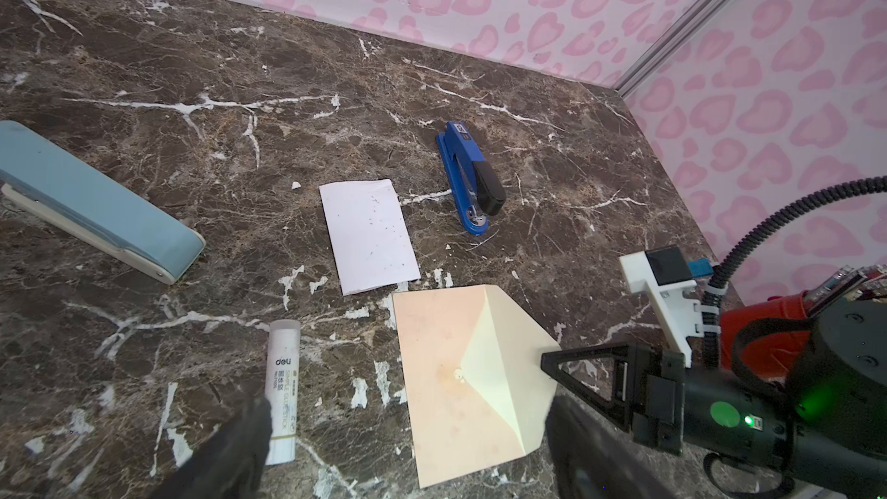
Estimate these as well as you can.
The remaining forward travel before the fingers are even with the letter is 0.257 m.
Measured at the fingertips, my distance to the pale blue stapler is 0.279 m.
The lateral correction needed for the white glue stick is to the left.
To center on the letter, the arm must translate left.
